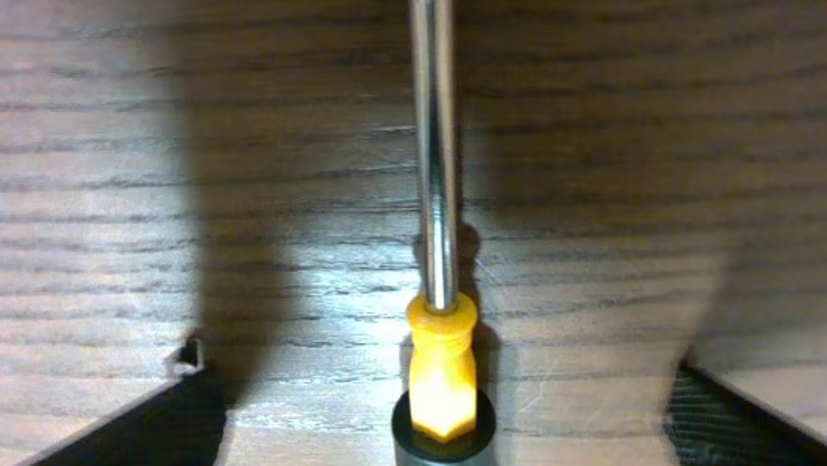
the screwdriver at (444, 413) distance from fingertips - 1.7 centimetres
